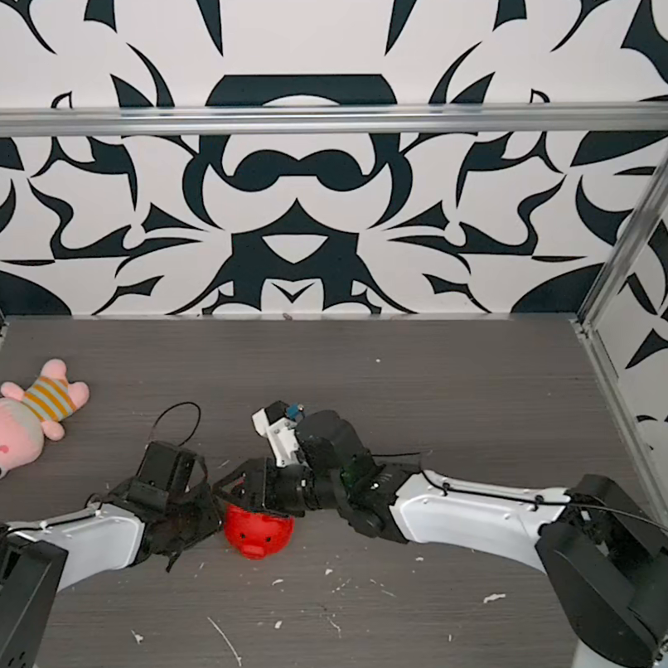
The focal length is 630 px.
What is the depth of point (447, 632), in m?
0.855
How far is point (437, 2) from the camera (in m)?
0.836
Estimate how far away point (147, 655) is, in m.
0.842
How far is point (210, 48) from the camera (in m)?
0.880
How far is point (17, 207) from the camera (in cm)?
108.4
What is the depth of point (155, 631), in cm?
85.7
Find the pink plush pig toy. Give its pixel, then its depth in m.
(12, 428), 0.977 m
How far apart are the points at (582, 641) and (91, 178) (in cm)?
92.6
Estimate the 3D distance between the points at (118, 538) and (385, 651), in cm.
42.3
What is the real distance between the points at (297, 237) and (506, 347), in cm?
48.1
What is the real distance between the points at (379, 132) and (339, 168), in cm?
8.6
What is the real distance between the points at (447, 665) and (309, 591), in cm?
20.5
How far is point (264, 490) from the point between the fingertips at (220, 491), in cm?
11.0
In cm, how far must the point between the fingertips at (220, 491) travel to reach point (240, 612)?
17.8
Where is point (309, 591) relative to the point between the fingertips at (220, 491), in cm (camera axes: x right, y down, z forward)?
12.4, 14.8, 4.2
